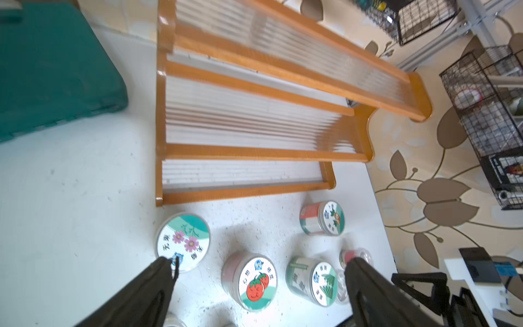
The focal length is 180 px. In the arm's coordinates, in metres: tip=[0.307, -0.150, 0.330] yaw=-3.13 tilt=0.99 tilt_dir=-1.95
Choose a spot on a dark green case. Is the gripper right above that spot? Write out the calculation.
Dark green case: at (56, 71)
Where the gripper would land: (186, 254)
Offset right in the picture ~ -0.229 m
Offset up in the picture ~ 0.253 m
Picture right, in the arm's axes = (cos(yaw), sin(yaw)) = (cos(-3.13), sin(-3.13)) = (-1.000, -0.012)
Picture up, in the arm's axes = (-sin(yaw), cos(yaw)) = (0.012, -1.000)
Move = offset right * picture right + offset up * picture up = -0.229 * (-1.000, -0.012) + 0.253 * (0.012, -1.000) = (0.232, -0.250) m
Goal = tip + move = (0.307, -0.150) + (0.232, -0.250) = (0.539, -0.400) m
Distance to move = sqrt(0.232**2 + (-0.250)**2) = 0.341 m
Lined up (within 0.02 m)? 0.341 >= 0.02, so no
